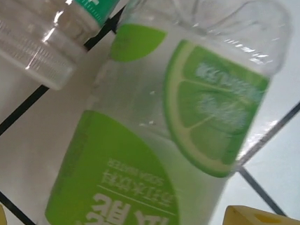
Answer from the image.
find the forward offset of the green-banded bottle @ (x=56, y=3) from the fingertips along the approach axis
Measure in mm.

27

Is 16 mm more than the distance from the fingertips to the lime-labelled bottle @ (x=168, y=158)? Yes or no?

no

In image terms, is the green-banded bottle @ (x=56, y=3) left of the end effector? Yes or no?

yes

